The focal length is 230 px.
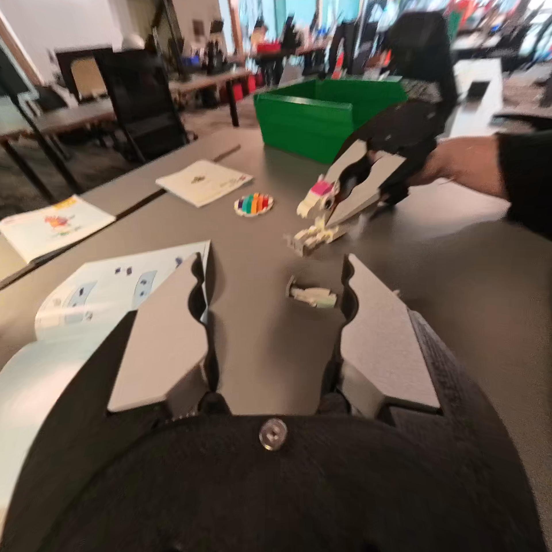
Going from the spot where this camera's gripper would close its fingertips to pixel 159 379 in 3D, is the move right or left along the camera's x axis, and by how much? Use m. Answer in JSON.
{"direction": "left", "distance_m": 0.033}

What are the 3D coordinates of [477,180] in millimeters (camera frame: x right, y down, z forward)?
(252, -119, 290)

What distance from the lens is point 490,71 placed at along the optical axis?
154.1cm

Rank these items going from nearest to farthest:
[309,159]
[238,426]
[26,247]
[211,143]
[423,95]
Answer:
[238,426] < [423,95] < [26,247] < [309,159] < [211,143]

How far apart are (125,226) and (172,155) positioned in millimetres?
315

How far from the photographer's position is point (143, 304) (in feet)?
0.299

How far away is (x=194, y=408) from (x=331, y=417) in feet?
0.136

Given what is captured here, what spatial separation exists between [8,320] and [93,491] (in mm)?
341

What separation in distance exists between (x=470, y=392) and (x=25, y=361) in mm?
313

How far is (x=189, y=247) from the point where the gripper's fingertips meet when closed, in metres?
0.204

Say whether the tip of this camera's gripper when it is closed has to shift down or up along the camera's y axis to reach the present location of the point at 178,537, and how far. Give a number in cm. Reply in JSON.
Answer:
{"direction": "down", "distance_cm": 5.8}

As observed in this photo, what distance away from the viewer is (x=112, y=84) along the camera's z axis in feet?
4.838

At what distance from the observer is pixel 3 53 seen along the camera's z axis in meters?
1.215

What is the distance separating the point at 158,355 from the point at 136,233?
352mm

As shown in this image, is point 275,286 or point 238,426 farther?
point 275,286

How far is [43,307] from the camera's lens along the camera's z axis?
0.242 m

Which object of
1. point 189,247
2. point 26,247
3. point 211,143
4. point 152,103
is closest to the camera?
point 189,247

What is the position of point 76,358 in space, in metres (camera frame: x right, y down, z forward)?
(-0.174, 0.072, 0.203)

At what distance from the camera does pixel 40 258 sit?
1.104ft

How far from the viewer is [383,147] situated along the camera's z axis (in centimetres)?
26.1

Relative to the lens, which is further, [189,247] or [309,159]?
[309,159]

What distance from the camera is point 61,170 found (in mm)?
1759

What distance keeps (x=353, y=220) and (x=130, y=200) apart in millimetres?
406

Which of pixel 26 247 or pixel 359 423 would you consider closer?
pixel 359 423

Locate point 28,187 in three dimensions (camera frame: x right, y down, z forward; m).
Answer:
(-2.890, -1.030, 2.708)

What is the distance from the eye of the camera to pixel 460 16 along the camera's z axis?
258.9cm

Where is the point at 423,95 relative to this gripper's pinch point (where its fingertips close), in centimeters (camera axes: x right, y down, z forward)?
(15.1, -16.9, 8.4)
